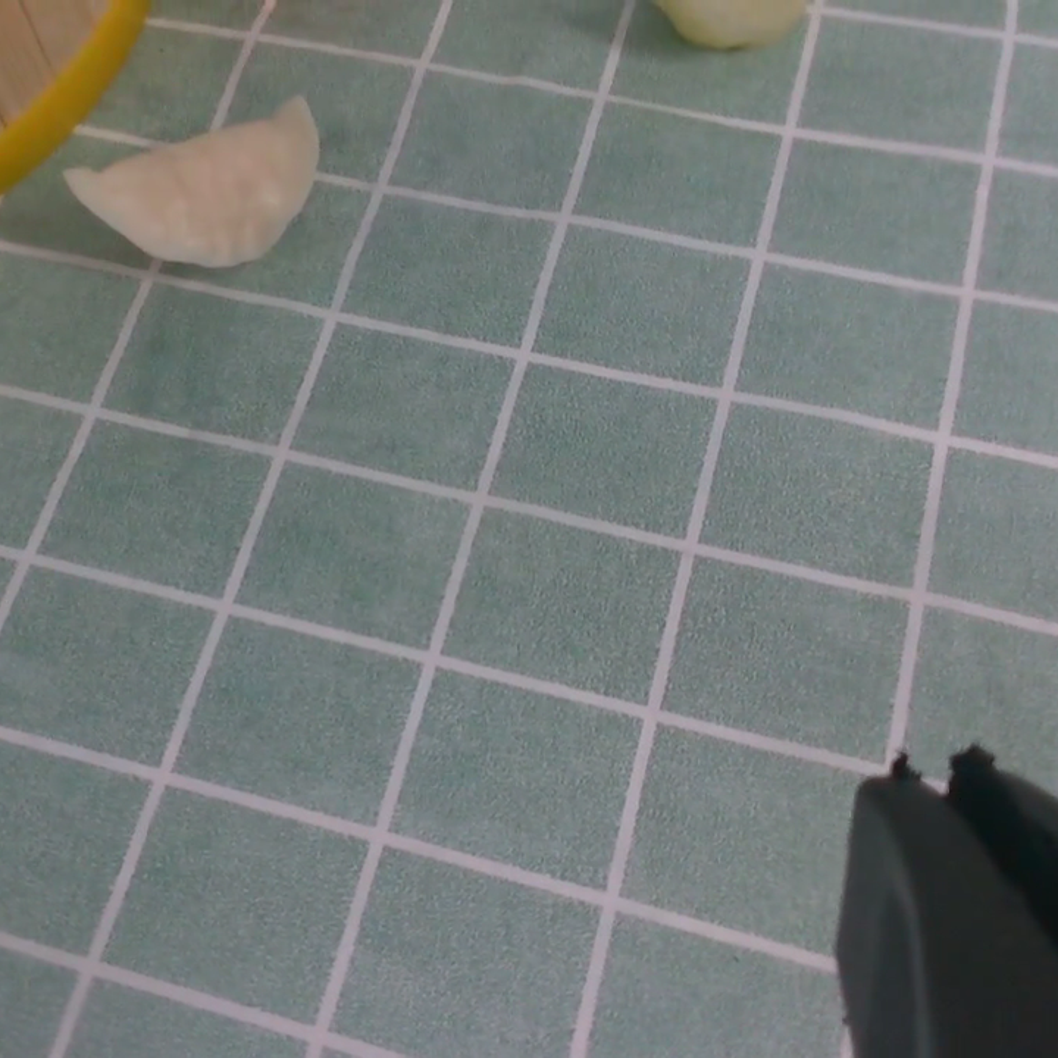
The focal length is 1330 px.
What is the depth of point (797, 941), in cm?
26.2
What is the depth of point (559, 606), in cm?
29.6
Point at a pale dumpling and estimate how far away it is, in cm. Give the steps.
Pixel: (203, 200)
Edges: (115, 230), (316, 164)
Apparent span = sqrt((316 - 115)**2 + (230 - 164)**2) = 212 px
Real span ~ 5.2 cm
Distance = focal length * real span / apparent span = 1330 * 5.2 / 212 = 32.6 cm
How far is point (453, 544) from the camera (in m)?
0.304
